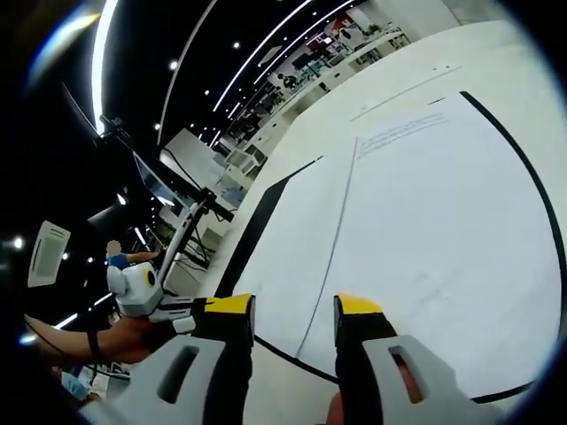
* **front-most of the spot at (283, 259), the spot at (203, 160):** spot at (283, 259)
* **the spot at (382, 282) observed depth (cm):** 11.2
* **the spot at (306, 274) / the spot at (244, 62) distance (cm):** 561.6
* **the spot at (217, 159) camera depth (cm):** 356.3
